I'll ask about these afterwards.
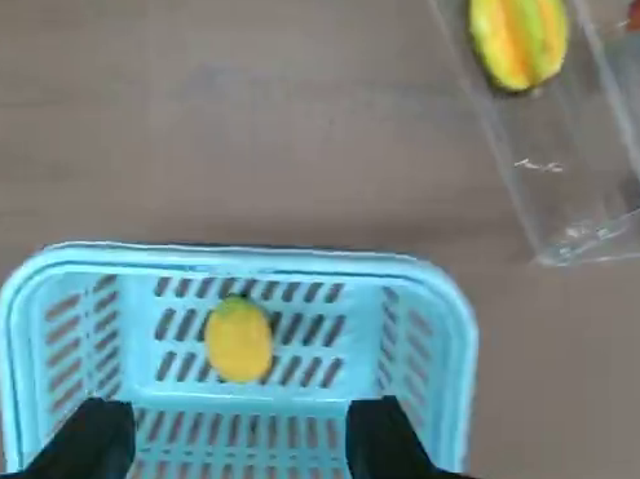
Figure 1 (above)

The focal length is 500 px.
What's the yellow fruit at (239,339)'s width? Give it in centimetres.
roughly 6.4 cm
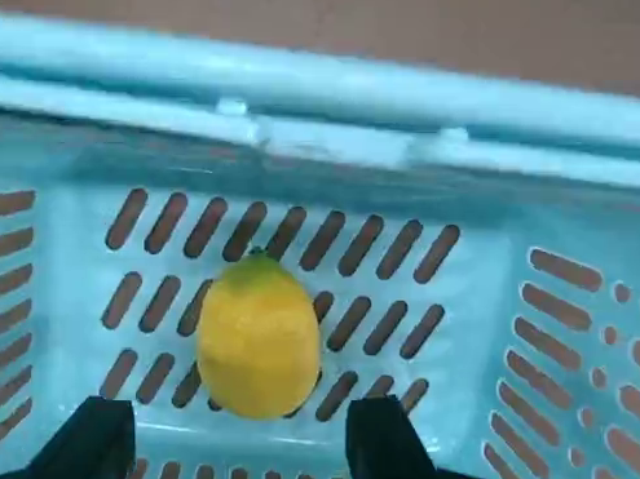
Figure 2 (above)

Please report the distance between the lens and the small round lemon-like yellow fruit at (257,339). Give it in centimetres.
roughly 23.5 cm
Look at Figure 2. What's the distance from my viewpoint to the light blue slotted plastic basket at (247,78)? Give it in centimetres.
roughly 9.4 cm
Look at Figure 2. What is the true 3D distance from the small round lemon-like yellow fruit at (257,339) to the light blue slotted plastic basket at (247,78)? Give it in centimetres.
roughly 15.9 cm
